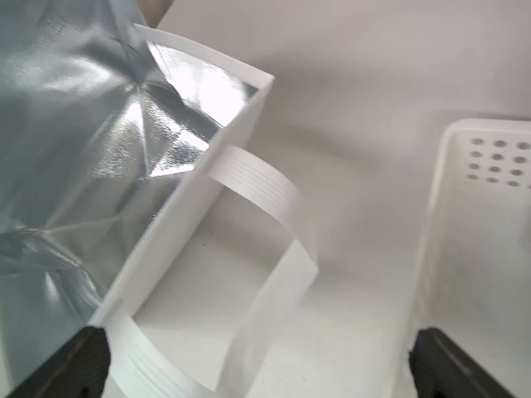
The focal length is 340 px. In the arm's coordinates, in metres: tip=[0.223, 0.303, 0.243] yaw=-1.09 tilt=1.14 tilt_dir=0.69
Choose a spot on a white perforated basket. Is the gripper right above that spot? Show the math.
White perforated basket: pixel (502, 159)
Where the gripper would land: (377, 394)
Error right in the picture ≈ 0.128 m
Error up in the picture ≈ 0.136 m
Picture right, in the arm's axes = (cos(yaw), sin(yaw)) = (cos(-1.09), sin(-1.09)) = (0.462, -0.887)
Picture up, in the arm's axes = (-sin(yaw), cos(yaw)) = (0.887, 0.462)
Move = error right · picture right + error up · picture up = 0.128 · (0.462, -0.887) + 0.136 · (0.887, 0.462) = (0.180, -0.051) m
Goal = tip + move = (0.223, 0.303) + (0.180, -0.051) = (0.403, 0.252) m
Distance to move = √(0.180² + (-0.051)²) = 0.187 m
Lined up (within 0.02 m)? 0.187 ≥ 0.02, so no
